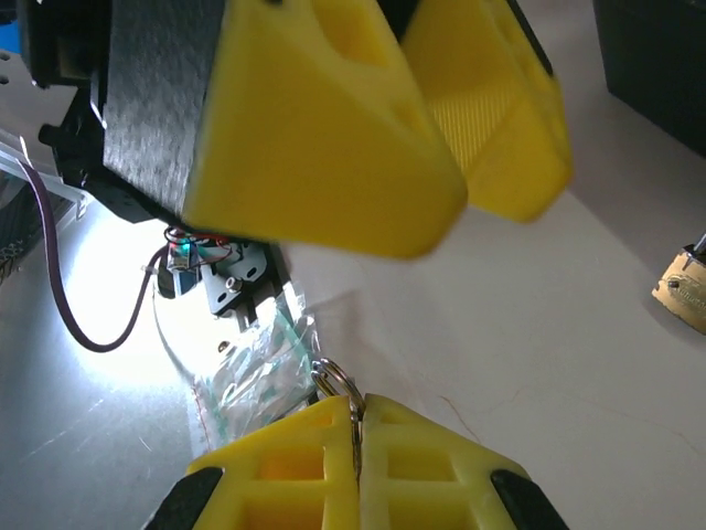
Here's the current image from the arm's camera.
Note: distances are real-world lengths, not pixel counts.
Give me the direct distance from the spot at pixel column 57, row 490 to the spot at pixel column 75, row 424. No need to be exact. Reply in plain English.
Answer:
I'd say 60 mm.
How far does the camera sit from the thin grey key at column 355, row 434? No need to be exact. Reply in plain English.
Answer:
Roughly 74 mm from the viewpoint.
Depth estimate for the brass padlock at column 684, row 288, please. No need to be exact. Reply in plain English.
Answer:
The camera is 172 mm from the brass padlock at column 684, row 288.
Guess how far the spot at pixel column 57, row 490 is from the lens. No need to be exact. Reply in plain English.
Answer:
The spot at pixel column 57, row 490 sits about 412 mm away.
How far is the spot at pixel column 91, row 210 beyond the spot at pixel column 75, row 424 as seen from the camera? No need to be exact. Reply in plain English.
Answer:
That's about 203 mm.
